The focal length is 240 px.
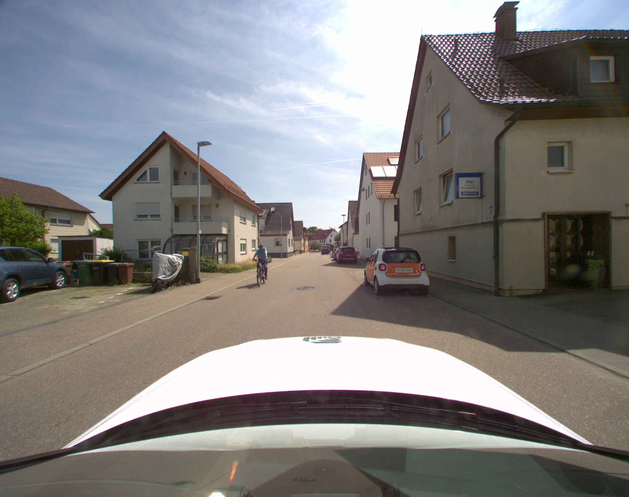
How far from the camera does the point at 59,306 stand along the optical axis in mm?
6466

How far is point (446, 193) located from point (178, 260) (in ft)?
38.8

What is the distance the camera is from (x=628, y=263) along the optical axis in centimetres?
649

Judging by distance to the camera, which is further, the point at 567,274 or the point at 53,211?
the point at 53,211

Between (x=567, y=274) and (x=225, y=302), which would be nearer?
(x=225, y=302)

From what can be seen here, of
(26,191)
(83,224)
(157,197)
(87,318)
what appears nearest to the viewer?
(87,318)

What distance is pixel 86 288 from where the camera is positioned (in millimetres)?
9353

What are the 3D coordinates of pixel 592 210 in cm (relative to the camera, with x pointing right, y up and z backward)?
(762, 100, -655)

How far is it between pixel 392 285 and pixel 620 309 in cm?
466

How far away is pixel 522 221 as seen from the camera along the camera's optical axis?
6.53 meters

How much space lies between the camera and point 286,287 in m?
9.13

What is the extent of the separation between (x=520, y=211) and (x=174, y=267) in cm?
1171

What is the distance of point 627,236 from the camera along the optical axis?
21.3ft

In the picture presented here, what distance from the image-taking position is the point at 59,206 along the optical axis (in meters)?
23.4

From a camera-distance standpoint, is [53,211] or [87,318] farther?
[53,211]

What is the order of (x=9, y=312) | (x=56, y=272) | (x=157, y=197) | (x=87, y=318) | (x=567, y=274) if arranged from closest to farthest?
(x=87, y=318), (x=9, y=312), (x=567, y=274), (x=56, y=272), (x=157, y=197)

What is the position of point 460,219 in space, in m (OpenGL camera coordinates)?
(5.22, 1.00, -8.65)

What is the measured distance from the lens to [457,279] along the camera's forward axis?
896 centimetres

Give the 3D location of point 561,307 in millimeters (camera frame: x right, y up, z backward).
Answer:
(5605, -1368, -5442)

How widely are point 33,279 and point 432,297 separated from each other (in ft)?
43.2

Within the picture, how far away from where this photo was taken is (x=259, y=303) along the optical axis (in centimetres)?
665

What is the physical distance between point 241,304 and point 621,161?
1127 centimetres

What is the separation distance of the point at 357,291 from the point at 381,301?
1287mm
